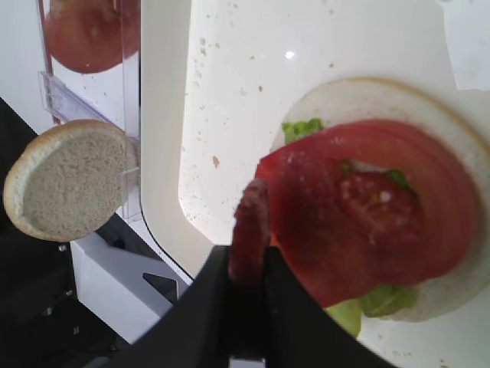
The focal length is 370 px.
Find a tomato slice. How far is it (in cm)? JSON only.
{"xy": [431, 241], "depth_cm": 11.6}
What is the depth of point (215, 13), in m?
0.18
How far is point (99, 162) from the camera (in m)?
0.25
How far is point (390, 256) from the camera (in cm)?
12.5
